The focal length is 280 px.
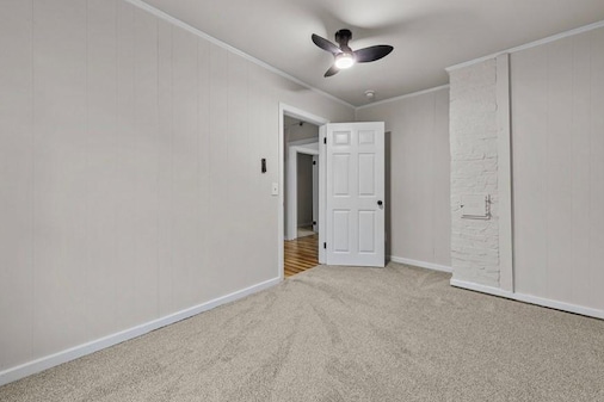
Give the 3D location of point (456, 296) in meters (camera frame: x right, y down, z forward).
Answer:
(1.58, 0.97, 2.85)

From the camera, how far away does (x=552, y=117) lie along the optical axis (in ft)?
8.25

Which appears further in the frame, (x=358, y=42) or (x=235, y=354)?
(x=358, y=42)

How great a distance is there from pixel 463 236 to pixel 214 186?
2.69 m

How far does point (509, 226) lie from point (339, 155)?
7.20 ft

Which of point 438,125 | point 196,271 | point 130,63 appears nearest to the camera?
point 130,63

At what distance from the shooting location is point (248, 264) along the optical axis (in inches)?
118

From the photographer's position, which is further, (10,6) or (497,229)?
(497,229)

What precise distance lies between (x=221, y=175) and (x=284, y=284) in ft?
4.71

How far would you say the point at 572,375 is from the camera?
1600 millimetres

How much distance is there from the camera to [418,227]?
3992mm

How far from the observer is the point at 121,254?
2092mm

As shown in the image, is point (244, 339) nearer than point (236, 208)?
Yes

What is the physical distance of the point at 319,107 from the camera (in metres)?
3.92

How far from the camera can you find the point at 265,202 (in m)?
3.19

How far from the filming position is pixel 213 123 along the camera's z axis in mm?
2648

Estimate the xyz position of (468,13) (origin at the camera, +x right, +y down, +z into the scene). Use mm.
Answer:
(1323, -1484, 2179)

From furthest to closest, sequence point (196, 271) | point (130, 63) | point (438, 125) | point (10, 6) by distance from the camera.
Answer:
point (438, 125), point (196, 271), point (130, 63), point (10, 6)

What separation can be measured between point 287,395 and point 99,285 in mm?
1448

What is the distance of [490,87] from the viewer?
286cm

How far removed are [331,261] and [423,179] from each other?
1.75 meters

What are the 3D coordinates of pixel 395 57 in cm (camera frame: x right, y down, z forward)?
(99, -151, 294)

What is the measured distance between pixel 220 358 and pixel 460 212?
109 inches
